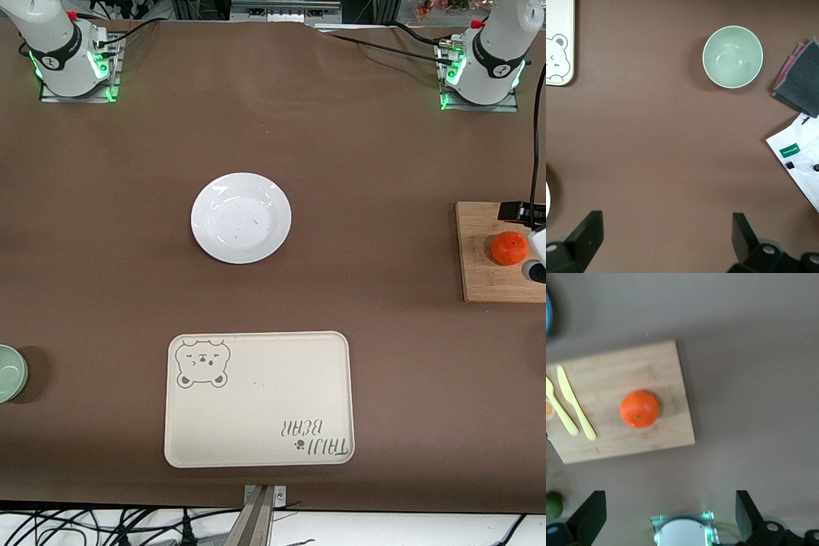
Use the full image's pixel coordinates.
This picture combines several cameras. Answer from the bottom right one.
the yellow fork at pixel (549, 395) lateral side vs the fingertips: Left
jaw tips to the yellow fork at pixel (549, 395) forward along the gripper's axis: 0.286 m
